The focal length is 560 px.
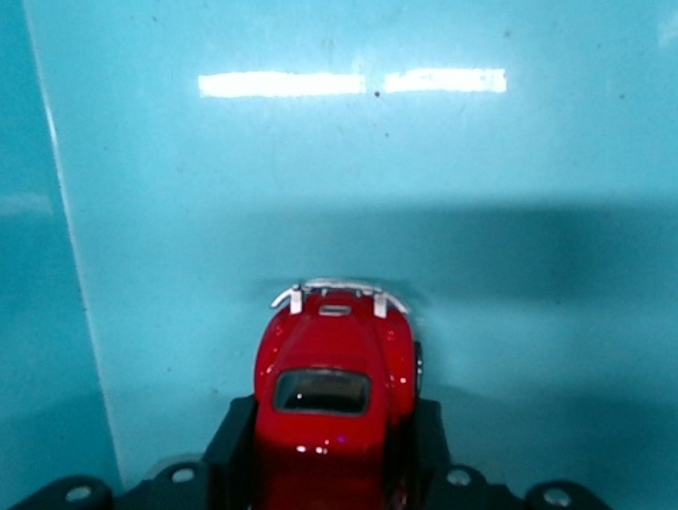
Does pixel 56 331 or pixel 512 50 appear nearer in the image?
pixel 512 50

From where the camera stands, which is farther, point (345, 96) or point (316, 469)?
point (345, 96)

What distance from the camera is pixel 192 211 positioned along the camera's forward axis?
0.18m

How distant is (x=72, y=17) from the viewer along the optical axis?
6.88 inches

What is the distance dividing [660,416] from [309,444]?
10.9 centimetres

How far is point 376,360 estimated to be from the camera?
14.0 centimetres

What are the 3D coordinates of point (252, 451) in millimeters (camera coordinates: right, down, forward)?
(-22, 51, 146)

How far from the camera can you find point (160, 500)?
11.3 centimetres

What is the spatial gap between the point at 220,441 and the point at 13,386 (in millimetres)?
68

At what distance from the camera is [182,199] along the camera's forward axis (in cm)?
17.8

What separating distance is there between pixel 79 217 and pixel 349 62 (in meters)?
0.10

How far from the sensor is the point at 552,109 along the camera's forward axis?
0.15 meters

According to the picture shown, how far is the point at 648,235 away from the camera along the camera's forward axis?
0.506 feet

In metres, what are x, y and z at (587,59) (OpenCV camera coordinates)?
(0.070, -0.055, 0.149)

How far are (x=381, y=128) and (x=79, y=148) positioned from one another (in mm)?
98

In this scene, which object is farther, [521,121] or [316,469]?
[521,121]

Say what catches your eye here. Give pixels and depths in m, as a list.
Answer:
- blue box (401, 143): 0.163 m
- red beetle toy (329, 417): 0.131 m

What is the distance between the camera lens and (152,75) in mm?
173
